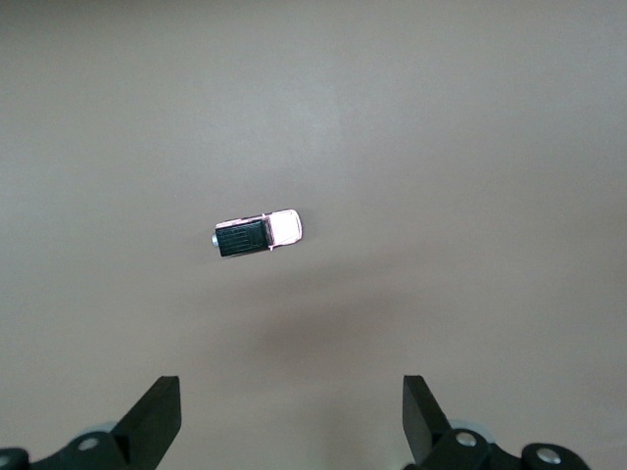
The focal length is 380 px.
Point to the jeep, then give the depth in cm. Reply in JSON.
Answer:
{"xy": [258, 233], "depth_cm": 55.6}

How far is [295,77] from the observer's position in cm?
56.1

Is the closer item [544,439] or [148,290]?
[148,290]

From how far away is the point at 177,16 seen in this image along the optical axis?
0.546m

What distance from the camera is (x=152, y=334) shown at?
61.5 centimetres

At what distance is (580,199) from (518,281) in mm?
160

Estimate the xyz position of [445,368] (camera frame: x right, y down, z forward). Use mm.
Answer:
(215, 217, 632)

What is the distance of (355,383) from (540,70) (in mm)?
570

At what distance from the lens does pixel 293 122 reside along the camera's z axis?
57.1cm

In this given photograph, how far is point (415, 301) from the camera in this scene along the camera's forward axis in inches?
24.20

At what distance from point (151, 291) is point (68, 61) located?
1.190 feet

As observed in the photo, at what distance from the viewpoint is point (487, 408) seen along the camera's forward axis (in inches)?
25.34

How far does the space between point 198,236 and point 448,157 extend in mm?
406

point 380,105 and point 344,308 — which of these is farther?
point 344,308

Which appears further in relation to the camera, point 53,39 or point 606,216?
point 606,216

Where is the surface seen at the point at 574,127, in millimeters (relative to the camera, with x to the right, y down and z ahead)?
(398, -172, 580)

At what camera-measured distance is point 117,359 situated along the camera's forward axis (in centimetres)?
61.9

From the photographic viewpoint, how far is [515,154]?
58.4cm
